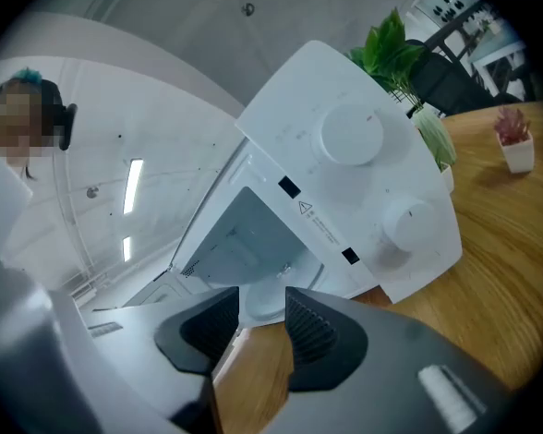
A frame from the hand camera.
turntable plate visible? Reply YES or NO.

YES

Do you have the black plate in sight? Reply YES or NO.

NO

